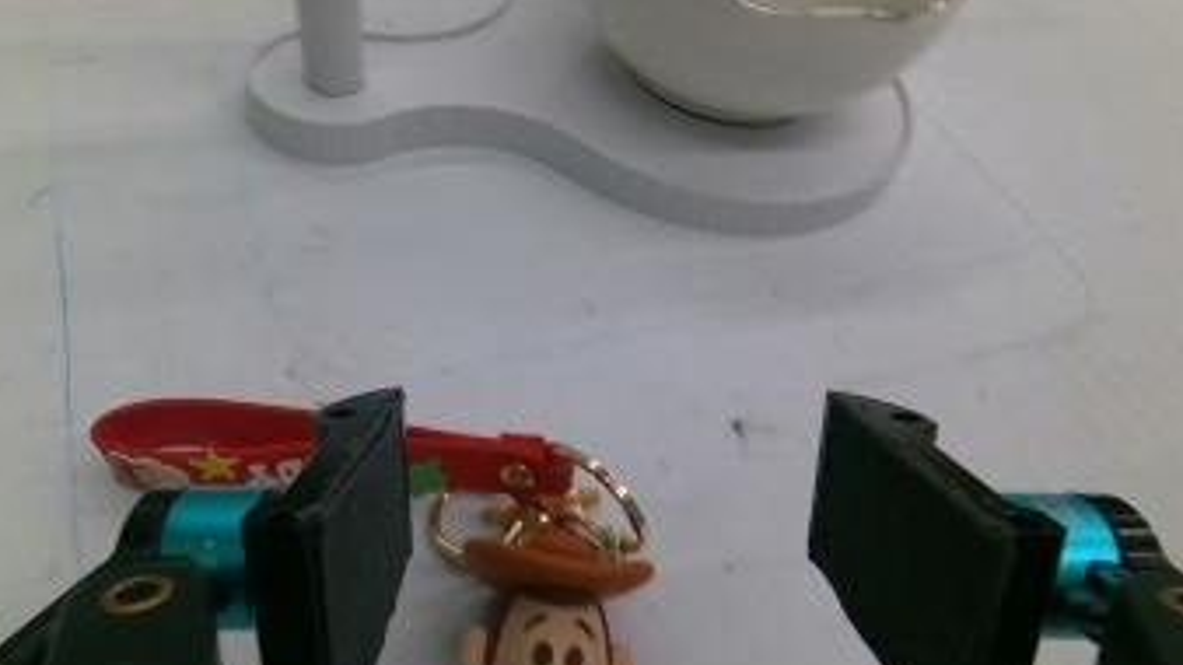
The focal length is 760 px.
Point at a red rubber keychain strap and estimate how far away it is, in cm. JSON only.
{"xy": [176, 442], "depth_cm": 17.1}
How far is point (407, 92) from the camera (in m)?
0.260
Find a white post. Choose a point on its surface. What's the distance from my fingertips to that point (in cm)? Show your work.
Where the fingertips would meet: pixel (604, 459), depth ~ 11.4 cm
White post: pixel (323, 36), depth ~ 24.1 cm
Ahead = object depth - fingertip depth = 24.1 - 11.4 = 12.7 cm
Right of the fingertips ~ -7.8 cm
Down from the fingertips ~ -12.6 cm
Total distance = sqrt(ahead**2 + right**2 + down**2) = sqrt(12.7**2 + (-7.8)**2 + (-12.6)**2) = 19.5 cm
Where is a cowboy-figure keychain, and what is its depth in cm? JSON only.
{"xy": [547, 663], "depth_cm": 14.9}
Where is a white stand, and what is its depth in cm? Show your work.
Location: (519, 85)
Edge pixels: (266, 45), (901, 154)
Span in the image = sqrt((901 - 266)**2 + (154 - 45)**2) = 644 px
Actual span ~ 23.3 cm
Distance from the camera = focal length * actual span / span in the image = 760 * 23.3 / 644 = 27.5 cm
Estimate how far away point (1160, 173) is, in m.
0.330
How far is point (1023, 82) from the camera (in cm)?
35.8
